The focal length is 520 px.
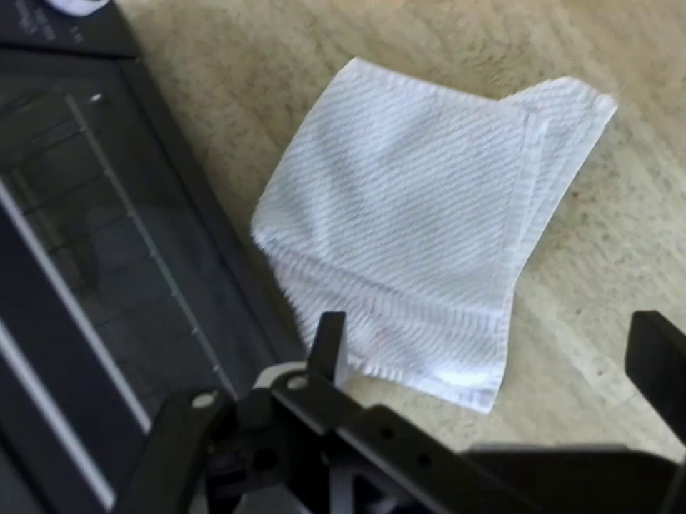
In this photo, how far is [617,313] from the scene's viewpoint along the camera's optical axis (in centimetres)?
32.8

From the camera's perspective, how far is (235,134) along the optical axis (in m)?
0.359

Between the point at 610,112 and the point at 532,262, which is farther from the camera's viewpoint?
the point at 532,262

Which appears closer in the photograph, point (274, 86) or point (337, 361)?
point (337, 361)

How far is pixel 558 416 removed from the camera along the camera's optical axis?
0.352 metres

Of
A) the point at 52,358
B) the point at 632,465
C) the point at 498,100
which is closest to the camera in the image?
the point at 632,465

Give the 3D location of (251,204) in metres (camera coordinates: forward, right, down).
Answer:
(0.366, -0.062, -0.036)

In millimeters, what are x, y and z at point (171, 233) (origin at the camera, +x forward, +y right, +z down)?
(301, -94, -13)

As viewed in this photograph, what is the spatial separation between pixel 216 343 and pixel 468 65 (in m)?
0.223

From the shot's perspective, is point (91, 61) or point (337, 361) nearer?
point (337, 361)

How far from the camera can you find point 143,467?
0.093 meters

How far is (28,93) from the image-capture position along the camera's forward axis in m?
0.278

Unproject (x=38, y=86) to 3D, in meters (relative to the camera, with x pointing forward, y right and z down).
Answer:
(0.278, -0.151, -0.085)

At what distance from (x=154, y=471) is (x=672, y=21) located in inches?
13.45

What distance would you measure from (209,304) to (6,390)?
0.131 metres

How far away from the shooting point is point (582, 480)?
0.283 feet

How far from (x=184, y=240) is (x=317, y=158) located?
0.301 ft

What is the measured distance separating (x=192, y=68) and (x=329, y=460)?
32.1 centimetres

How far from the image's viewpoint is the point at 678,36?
28.8 centimetres

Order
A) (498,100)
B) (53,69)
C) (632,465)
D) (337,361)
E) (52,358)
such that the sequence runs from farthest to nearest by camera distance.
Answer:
1. (498,100)
2. (53,69)
3. (52,358)
4. (337,361)
5. (632,465)

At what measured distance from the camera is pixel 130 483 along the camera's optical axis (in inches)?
3.52

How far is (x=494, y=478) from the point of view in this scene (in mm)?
78

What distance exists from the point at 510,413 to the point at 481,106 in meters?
0.210
